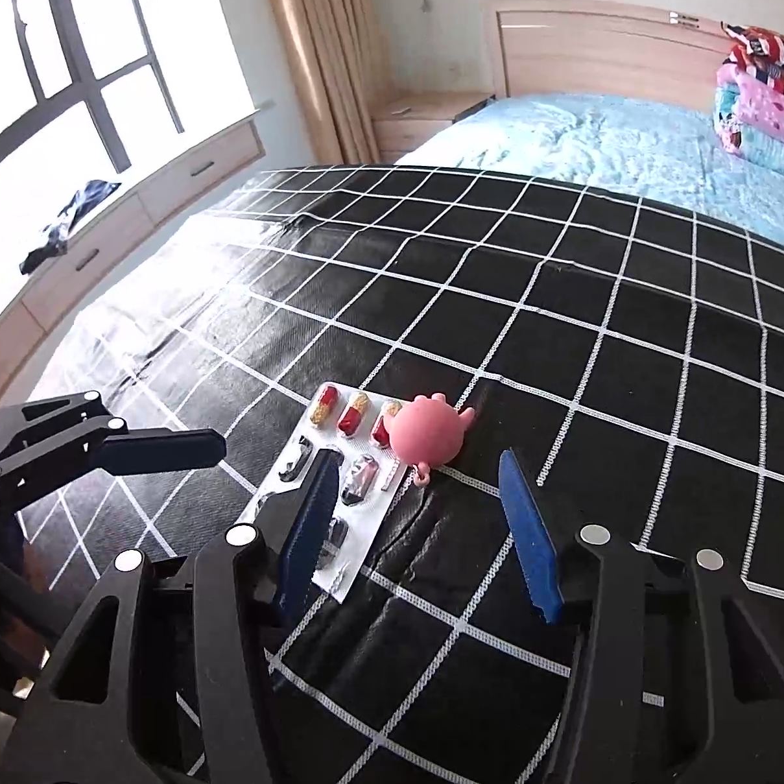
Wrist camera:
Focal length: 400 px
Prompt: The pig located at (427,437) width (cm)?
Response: Approximately 2.9 cm

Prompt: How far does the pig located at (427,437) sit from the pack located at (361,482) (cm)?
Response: Approximately 3.5 cm

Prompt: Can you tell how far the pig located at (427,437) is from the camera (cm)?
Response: Approximately 14.6 cm

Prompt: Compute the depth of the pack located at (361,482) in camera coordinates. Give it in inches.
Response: Approximately 6.1 in

